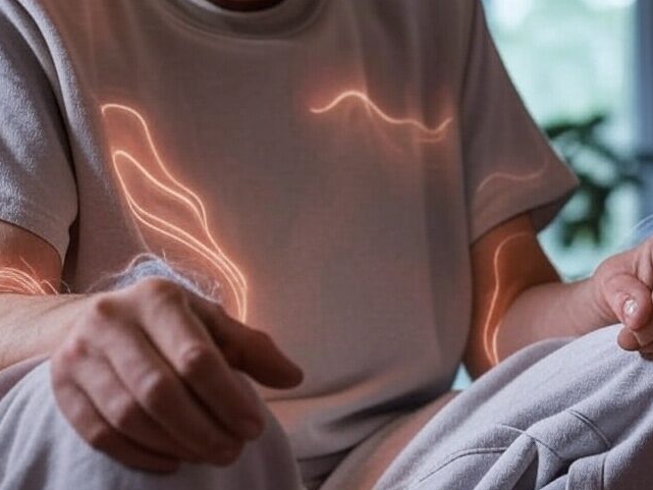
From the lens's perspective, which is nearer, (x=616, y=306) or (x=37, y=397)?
(x=37, y=397)

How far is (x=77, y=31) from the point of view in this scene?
1135mm

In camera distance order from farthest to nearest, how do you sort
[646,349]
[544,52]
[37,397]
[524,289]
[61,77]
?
[544,52], [524,289], [61,77], [646,349], [37,397]

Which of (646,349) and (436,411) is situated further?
(436,411)

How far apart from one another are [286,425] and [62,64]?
1.13ft

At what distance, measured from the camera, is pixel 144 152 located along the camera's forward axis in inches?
45.1

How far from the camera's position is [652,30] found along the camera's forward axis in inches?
99.2

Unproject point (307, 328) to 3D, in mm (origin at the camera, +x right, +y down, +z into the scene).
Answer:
(-16, 71, 1186)

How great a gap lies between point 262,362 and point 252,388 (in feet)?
0.05

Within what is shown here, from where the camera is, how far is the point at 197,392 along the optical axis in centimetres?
67

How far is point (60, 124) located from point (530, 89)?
1.60 metres

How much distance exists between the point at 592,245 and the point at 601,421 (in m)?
1.57

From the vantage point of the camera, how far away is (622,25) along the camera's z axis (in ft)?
8.53

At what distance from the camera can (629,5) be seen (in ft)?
8.46

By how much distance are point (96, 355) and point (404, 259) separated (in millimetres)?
597

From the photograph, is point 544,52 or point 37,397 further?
point 544,52

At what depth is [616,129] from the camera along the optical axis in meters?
2.62

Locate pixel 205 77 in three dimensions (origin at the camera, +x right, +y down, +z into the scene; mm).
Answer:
(-103, -142, 1190)

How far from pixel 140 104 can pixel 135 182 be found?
7 cm

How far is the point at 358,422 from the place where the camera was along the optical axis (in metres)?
1.21

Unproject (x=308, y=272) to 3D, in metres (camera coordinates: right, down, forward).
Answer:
(-0.02, 0.02, 1.19)

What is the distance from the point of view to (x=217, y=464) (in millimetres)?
701

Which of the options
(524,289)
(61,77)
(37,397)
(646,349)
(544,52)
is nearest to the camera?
(37,397)
